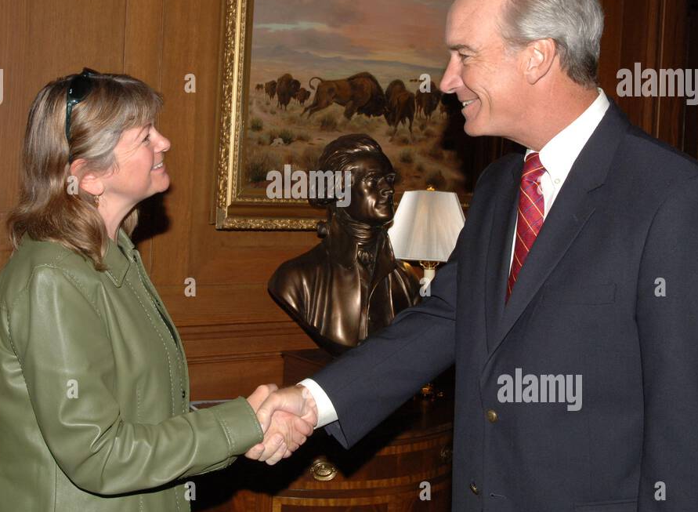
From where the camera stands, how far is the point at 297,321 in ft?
13.3

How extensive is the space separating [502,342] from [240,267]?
6.92 ft

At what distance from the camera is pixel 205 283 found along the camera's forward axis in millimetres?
4068

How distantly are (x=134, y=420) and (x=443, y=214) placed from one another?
7.43ft

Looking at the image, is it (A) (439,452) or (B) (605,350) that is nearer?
(B) (605,350)

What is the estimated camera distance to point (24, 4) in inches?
136

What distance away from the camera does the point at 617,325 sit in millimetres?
2135

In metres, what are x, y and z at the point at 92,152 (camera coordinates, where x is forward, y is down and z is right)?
(2.32, -0.27, -0.67)

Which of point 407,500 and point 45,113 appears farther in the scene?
point 407,500

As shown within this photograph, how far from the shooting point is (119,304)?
7.45ft

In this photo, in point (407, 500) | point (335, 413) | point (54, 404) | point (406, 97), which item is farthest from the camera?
point (406, 97)

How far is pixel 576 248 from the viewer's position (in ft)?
7.27

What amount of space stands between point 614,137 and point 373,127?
2.32 m

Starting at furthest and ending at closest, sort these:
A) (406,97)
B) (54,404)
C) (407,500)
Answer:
(406,97)
(407,500)
(54,404)

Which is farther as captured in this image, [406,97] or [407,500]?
[406,97]

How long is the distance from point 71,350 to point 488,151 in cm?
331

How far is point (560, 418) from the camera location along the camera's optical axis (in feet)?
7.13

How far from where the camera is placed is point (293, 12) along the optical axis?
419 centimetres

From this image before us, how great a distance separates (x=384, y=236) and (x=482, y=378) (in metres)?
1.85

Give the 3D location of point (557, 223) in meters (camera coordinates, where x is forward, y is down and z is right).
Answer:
(2.25, -0.08, 0.51)

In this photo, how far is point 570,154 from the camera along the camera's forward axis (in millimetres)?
2401

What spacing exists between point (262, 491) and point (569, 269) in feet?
5.81

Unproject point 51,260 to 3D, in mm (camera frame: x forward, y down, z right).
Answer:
(2163, 12, -722)
